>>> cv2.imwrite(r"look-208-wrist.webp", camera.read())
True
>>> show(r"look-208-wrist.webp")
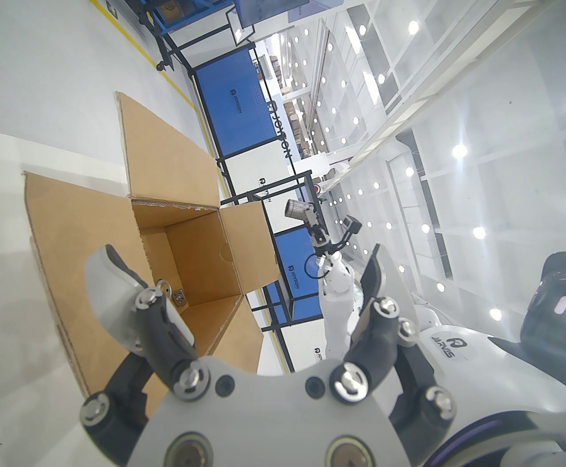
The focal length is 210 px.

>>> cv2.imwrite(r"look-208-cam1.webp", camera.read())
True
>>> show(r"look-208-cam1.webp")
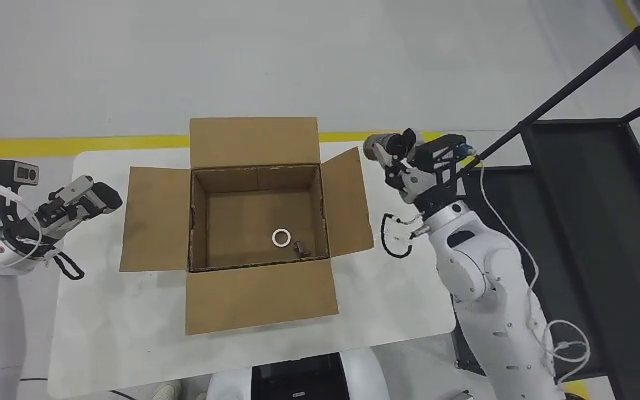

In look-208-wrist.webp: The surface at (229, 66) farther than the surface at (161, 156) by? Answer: 2.89m
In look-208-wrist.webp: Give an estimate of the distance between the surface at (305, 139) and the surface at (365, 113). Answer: 1.87m
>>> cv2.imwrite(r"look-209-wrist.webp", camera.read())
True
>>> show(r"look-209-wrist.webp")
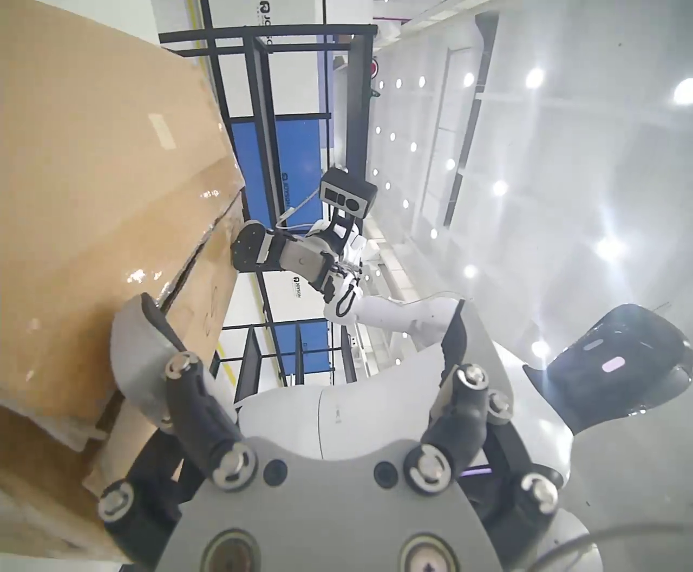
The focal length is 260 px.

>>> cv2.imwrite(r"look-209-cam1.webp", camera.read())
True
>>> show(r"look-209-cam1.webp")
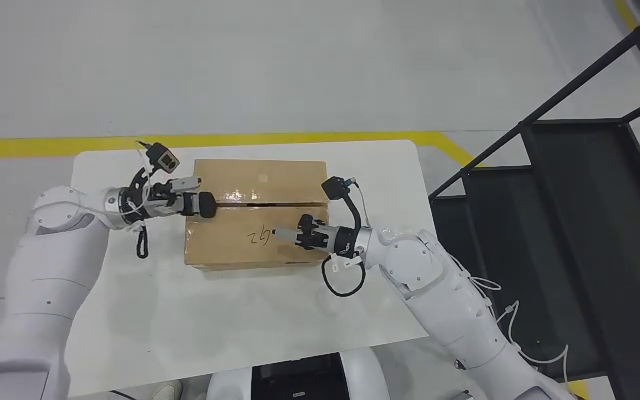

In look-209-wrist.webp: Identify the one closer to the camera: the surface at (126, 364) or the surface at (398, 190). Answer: the surface at (126, 364)
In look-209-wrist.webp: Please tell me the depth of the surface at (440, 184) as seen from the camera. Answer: 4.84m
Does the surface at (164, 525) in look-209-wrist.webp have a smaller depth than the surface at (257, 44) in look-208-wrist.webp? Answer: yes
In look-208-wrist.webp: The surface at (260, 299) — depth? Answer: 3.61m
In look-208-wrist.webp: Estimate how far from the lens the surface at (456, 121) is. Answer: 3.38m
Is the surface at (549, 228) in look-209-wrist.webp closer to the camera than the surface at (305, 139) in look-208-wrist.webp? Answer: yes
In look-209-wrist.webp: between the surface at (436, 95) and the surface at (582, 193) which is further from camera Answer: the surface at (436, 95)
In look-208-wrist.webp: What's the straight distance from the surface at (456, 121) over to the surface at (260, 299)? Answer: 4.51m
